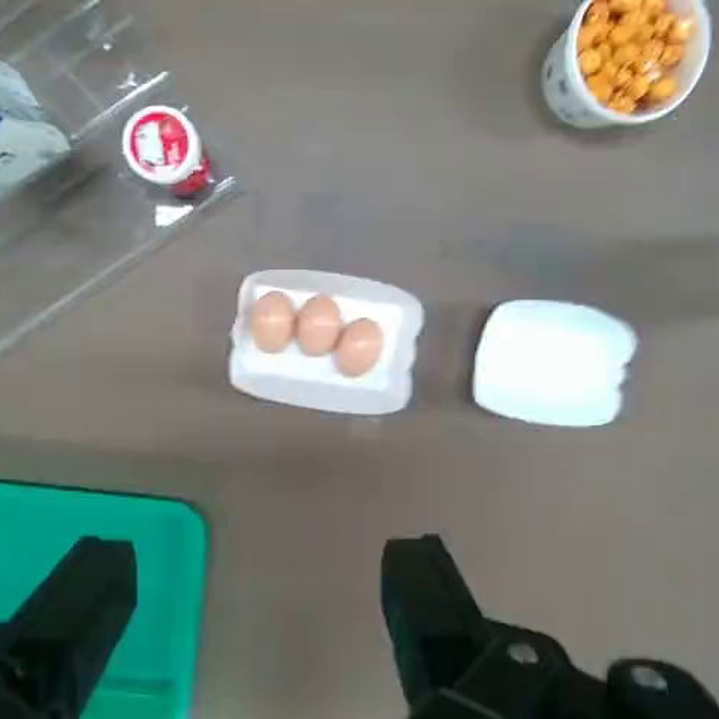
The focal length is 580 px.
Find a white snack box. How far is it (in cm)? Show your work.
Location: (554, 364)
Endpoints: (477, 347), (625, 378)
Size in pixels = sqrt((625 - 477)**2 + (378 - 347)**2) = 151 px
Physical size ~ 15.1 cm
Depth = focal length * physical size / size in pixels = 580 * 15.1 / 151 = 58.0 cm
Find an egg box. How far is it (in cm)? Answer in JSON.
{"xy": [327, 342], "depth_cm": 54.3}
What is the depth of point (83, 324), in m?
0.563
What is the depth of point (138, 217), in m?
0.547
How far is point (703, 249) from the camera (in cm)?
57.5
